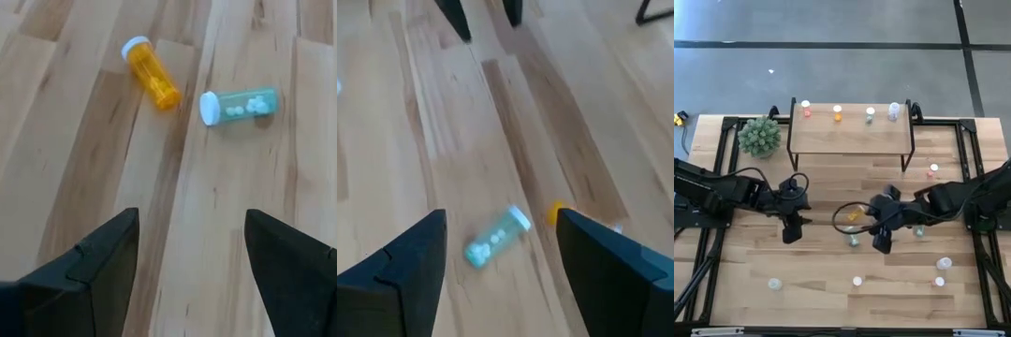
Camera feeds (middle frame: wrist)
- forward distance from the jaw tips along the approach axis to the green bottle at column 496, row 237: 14.6 centimeters
